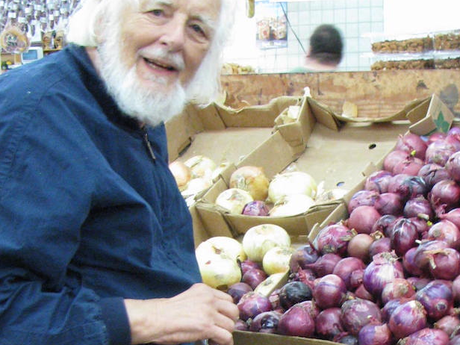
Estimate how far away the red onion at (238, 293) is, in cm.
203.1
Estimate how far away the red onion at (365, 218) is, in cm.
197.8
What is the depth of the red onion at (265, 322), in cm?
172.9
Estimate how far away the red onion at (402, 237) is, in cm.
180.3
